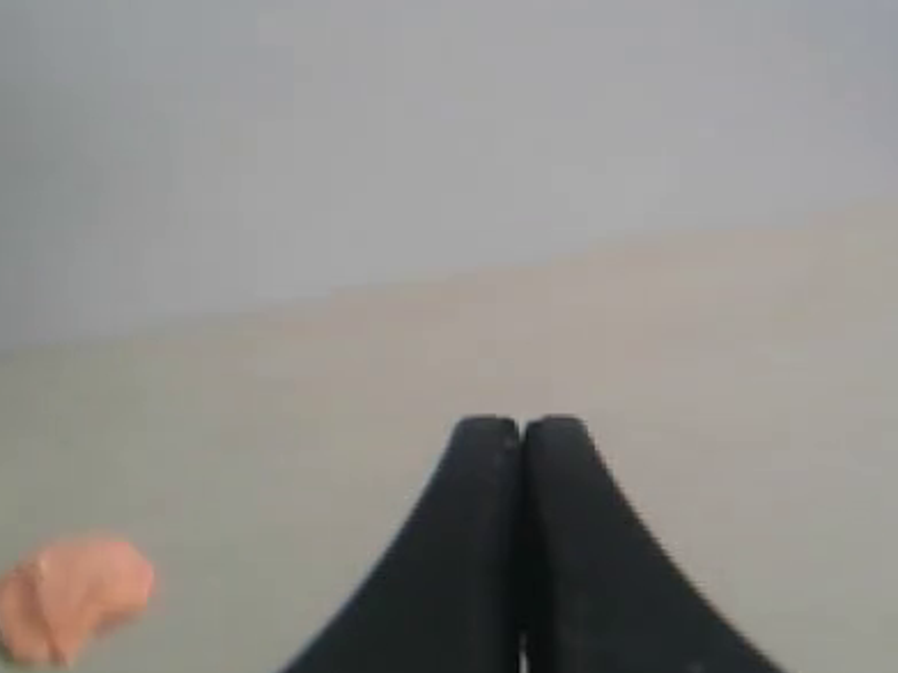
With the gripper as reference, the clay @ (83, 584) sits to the left.
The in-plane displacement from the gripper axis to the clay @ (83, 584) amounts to 0.175 m to the left and 0.246 m down.
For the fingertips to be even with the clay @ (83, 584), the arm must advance 0.285 m.
